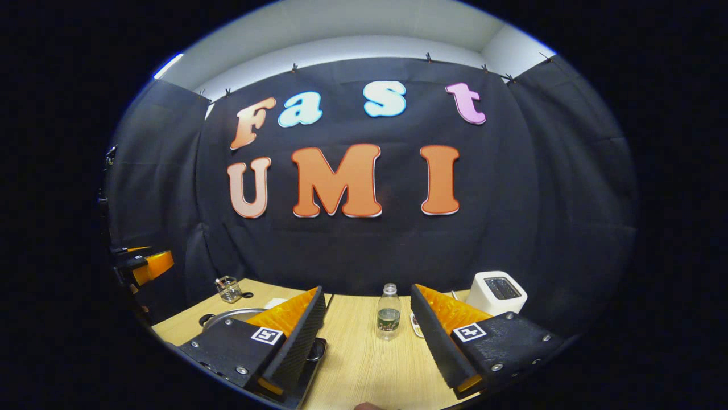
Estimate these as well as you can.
is point <371, 128> more distant from the lens than point <447, 334>
Reply YES or NO.

YES

Any idea how far point <515, 253> is from point <298, 221>, in metres?

0.990

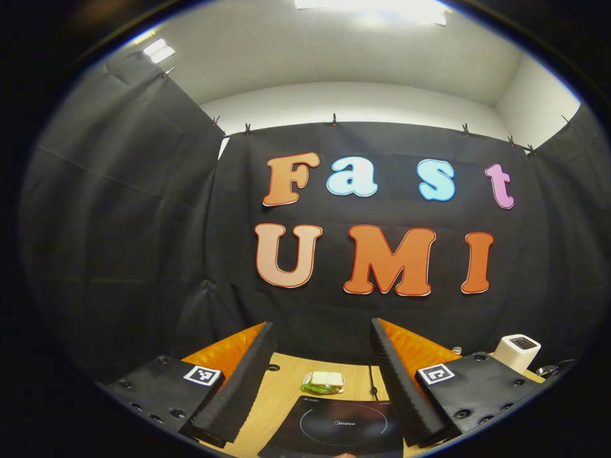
is point <198, 195> more distant from the lens than point <419, 253>
Reply YES or NO.

YES

Any idea how far point <256, 210> is from point <198, 195>, in metres?

0.319

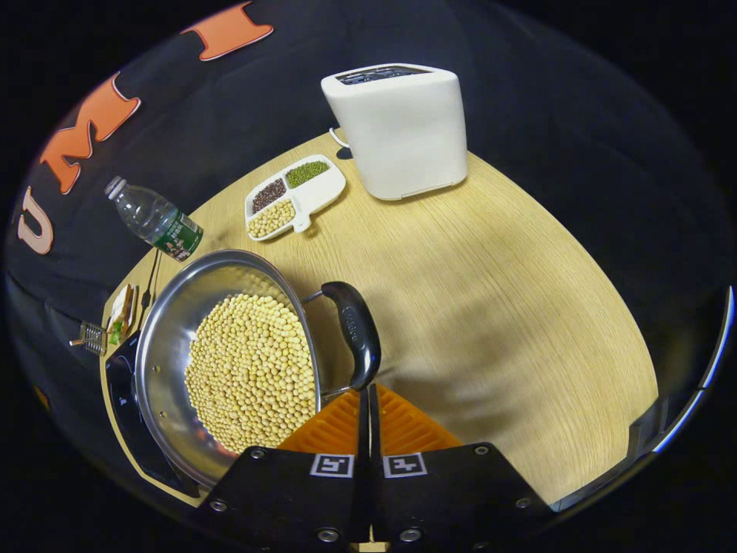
is point <182, 210> more distant from the lens than point <398, 246>
Reply YES or NO.

YES

Any idea how far point <282, 356> is from point <398, 246>, in metres?

0.156

